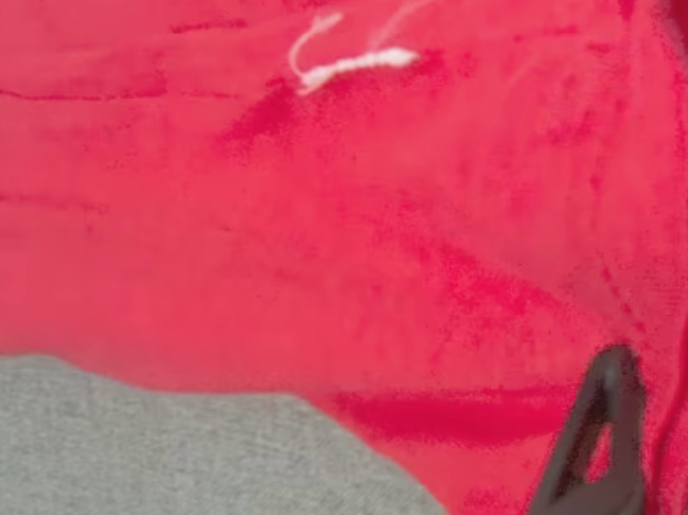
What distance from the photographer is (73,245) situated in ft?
0.716

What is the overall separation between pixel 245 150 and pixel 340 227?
0.027 meters

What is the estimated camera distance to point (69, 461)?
0.227 meters

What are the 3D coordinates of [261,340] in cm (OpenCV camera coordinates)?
(-1.5, 1.6, 18.2)

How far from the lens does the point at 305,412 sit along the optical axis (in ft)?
0.584

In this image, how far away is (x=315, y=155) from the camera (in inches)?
6.78

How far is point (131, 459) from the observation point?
0.212 meters

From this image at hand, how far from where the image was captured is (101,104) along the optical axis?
0.211 metres

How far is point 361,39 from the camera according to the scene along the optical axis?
0.548 ft

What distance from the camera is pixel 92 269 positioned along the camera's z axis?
0.704ft

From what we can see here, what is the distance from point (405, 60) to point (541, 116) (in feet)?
0.111

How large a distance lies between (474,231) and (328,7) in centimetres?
5.6

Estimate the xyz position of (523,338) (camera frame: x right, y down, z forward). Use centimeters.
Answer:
(2.9, 1.3, 14.2)

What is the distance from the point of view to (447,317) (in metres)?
0.153

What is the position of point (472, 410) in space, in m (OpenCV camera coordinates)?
(0.022, 0.027, 0.152)

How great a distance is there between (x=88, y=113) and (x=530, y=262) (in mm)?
114

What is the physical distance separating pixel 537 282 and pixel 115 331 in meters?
0.107
